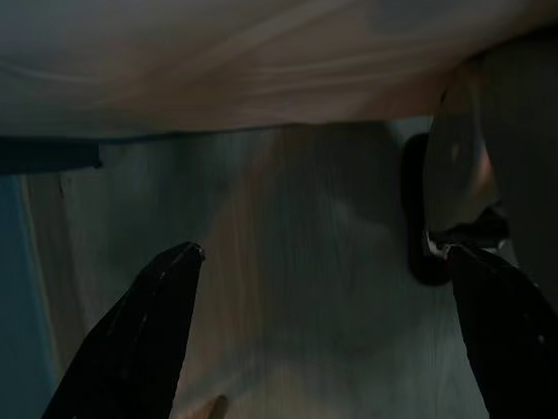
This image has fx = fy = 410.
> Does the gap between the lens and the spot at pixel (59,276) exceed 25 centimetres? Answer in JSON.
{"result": true}
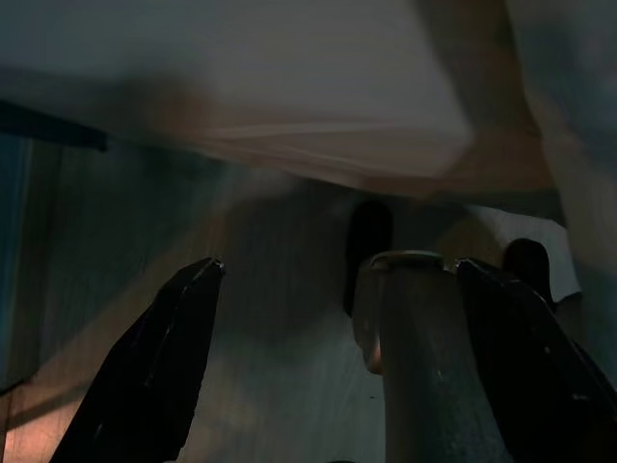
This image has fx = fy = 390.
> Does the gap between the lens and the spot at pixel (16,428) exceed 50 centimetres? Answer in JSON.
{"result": true}
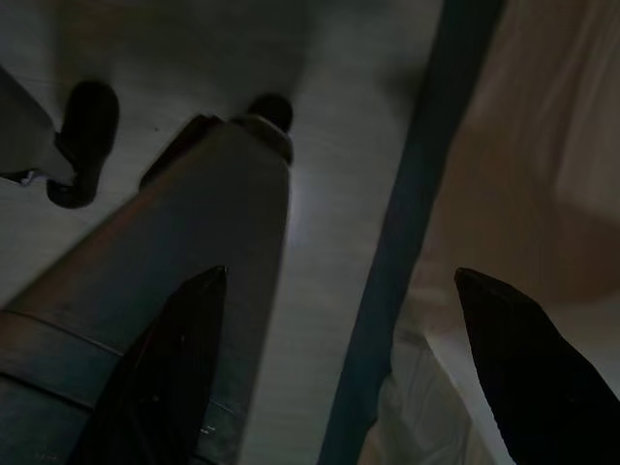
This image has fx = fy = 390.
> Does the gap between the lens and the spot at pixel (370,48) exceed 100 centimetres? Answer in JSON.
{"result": false}
